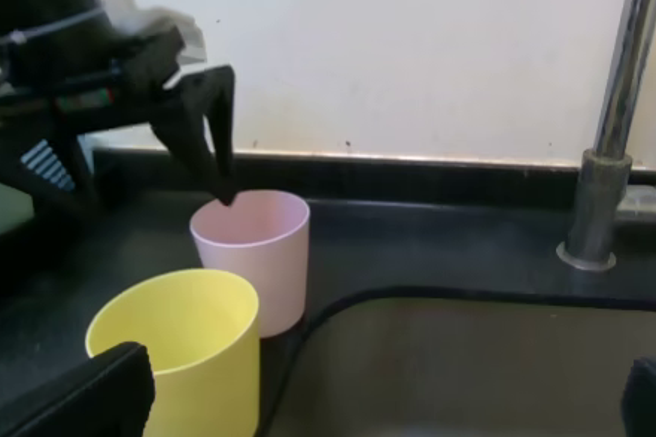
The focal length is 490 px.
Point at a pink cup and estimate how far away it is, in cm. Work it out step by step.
Location: (254, 258)
Edge pixels: (202, 263), (307, 263)
Size in the image = 307 - 202 = 105 px
Physical size ≈ 6.6 cm
Depth = focal length * physical size / size in the image = 490 * 6.6 / 105 = 30.8 cm
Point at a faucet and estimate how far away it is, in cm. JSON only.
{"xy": [619, 130], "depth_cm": 37.1}
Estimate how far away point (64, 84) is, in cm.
22.8
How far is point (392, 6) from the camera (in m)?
0.441
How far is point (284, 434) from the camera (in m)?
0.285
